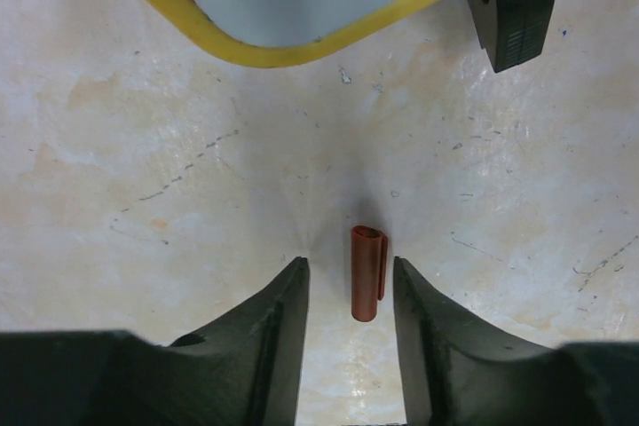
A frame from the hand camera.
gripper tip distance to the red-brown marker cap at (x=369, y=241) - 1.2cm
